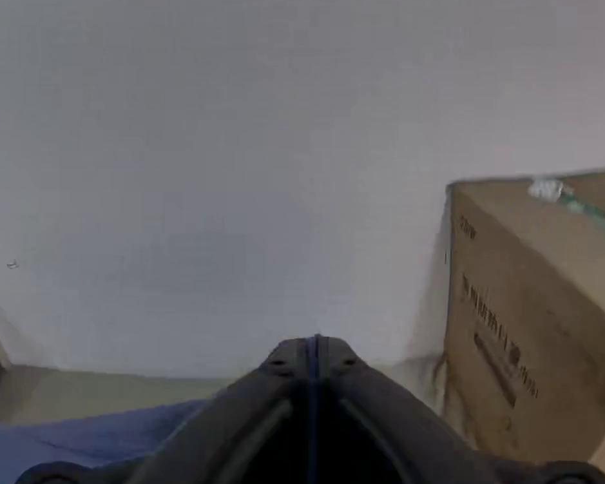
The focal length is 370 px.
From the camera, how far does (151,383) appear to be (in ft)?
3.248

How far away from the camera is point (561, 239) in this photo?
0.472 m

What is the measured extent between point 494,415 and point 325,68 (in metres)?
0.760

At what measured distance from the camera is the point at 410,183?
2.625 ft

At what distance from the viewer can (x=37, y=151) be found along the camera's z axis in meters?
0.752

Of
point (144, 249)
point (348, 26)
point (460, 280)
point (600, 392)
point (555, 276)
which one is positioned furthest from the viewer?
point (144, 249)

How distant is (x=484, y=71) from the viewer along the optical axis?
69.6 cm

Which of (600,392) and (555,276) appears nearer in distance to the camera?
(600,392)

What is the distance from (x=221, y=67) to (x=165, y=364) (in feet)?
2.665

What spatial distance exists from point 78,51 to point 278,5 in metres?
0.480

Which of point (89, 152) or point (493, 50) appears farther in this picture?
point (89, 152)

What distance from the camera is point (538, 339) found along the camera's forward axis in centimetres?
43.2

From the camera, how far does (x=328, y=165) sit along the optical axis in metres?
0.782

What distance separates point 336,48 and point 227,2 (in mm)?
254

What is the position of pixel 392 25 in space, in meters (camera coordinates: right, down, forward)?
(0.192, -0.452, 0.663)

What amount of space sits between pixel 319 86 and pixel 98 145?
20.94 inches

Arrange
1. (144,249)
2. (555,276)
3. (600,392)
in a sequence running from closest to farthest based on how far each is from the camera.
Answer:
(600,392) < (555,276) < (144,249)

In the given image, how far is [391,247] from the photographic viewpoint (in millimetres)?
859

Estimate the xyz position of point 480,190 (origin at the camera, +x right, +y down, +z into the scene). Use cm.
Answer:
(38.9, -10.4, 73.0)

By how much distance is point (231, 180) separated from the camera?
0.792 metres

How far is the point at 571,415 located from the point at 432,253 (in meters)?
0.561

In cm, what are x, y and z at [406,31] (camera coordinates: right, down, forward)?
(22.4, -44.2, 66.8)

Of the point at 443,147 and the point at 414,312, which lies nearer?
the point at 443,147
